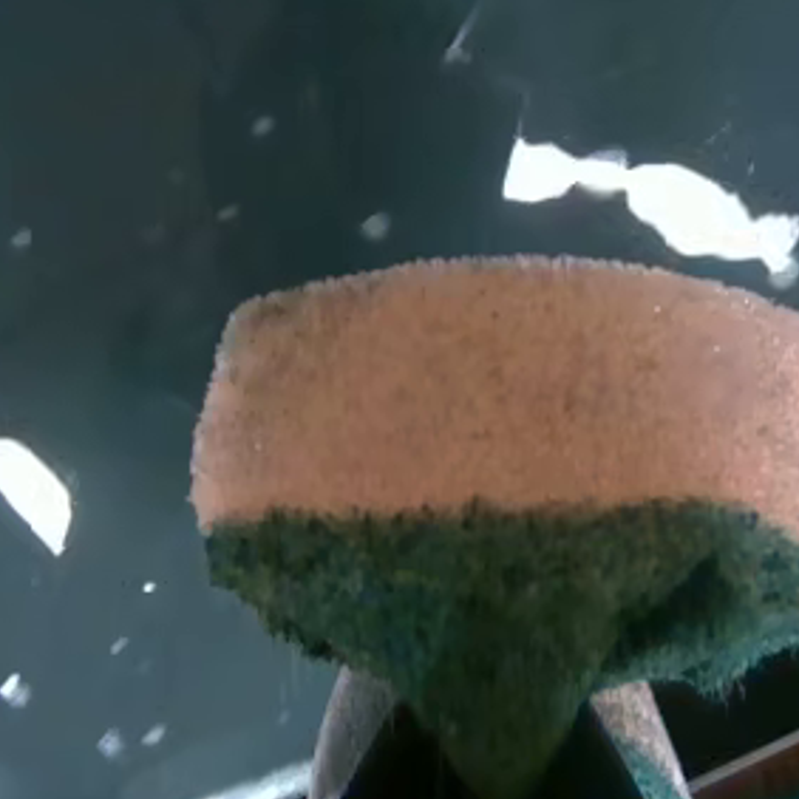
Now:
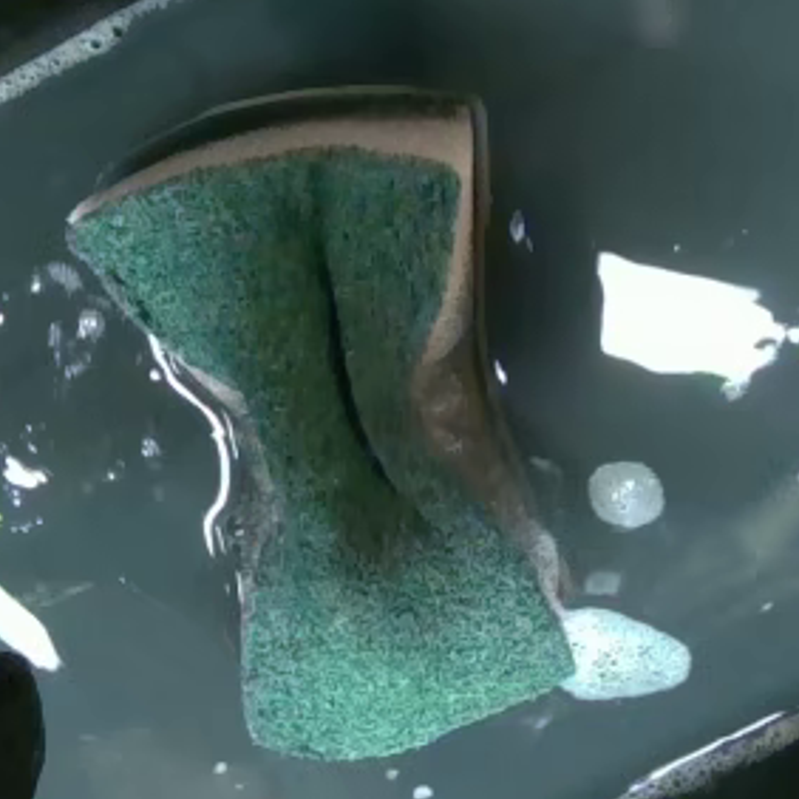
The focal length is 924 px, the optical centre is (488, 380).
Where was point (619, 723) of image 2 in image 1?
hidden
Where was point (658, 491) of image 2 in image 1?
hidden
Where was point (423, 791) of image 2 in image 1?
hidden
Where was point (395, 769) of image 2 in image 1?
hidden
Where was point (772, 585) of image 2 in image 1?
hidden
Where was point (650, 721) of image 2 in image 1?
hidden
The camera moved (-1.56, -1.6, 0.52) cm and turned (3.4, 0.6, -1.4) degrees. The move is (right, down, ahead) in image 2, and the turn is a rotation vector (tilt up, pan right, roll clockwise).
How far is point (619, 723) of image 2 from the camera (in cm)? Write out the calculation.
Match in image 1: hidden, so can't triangulate
Depth ≈ 18.1 cm
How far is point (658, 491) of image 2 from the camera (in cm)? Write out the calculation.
Match in image 1: hidden, so can't triangulate
Depth ≈ 16.3 cm
